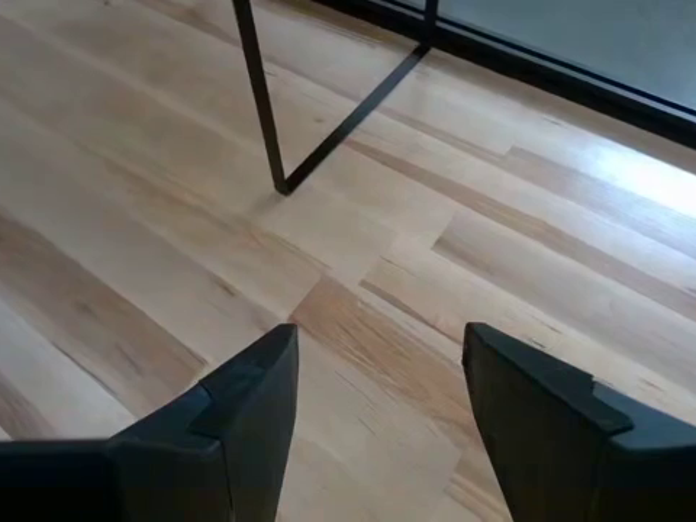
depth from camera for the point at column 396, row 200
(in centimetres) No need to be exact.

32 cm, roughly.

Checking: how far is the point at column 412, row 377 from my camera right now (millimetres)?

Around 252 mm.

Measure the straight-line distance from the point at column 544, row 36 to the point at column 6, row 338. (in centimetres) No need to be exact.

I'd say 45 cm.

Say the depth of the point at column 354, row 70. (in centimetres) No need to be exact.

39 cm, roughly.

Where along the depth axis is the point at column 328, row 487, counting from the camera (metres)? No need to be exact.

It's roughly 0.22 m from the lens.

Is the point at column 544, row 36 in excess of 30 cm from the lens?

Yes.

